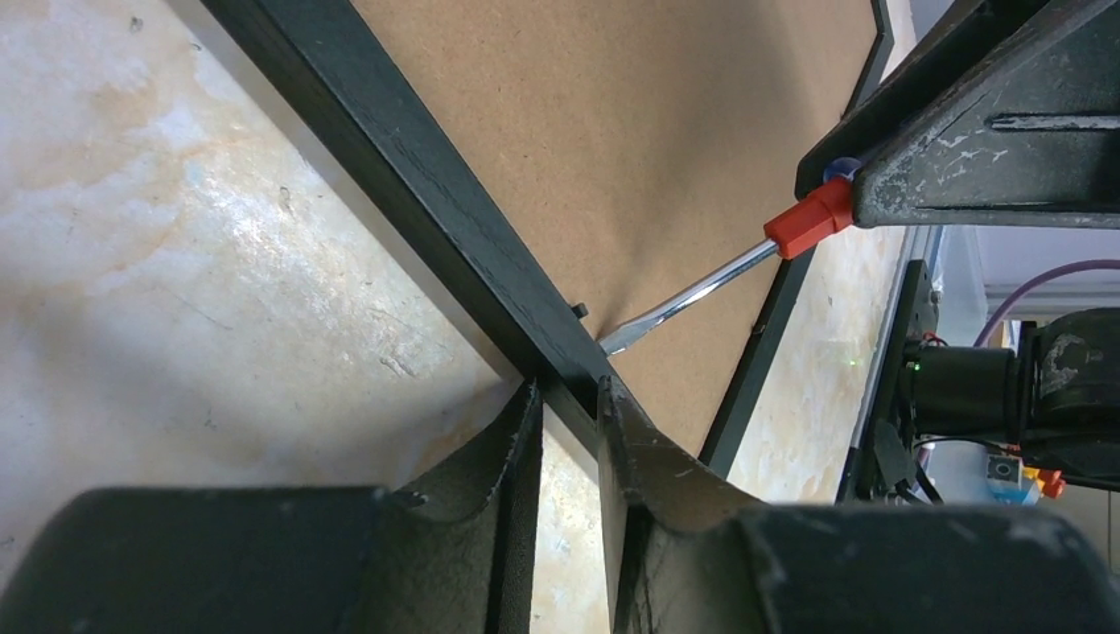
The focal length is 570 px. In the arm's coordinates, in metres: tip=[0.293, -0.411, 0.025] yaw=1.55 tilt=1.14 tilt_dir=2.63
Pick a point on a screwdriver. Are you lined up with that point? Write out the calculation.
Screwdriver: at (818, 217)
Where the gripper would land if it went straight down: (569, 391)
Error right in the image ≈ 0.041 m
Error up in the image ≈ 0.045 m
Image right, in the arm's axes = (cos(yaw), sin(yaw)) = (cos(1.55), sin(1.55)) = (0.021, 1.000)
Image up, in the arm's axes = (-sin(yaw), cos(yaw)) = (-1.000, 0.021)
Move = error right * image right + error up * image up = 0.041 * (0.021, 1.000) + 0.045 * (-1.000, 0.021) = (-0.044, 0.042) m
Goal = tip + move = (0.293, -0.411) + (-0.044, 0.042) = (0.249, -0.369) m
Distance to move = sqrt((-0.044)^2 + 0.042^2) = 0.061 m
Lined up (within 0.02 m)? 0.061 >= 0.02, so no
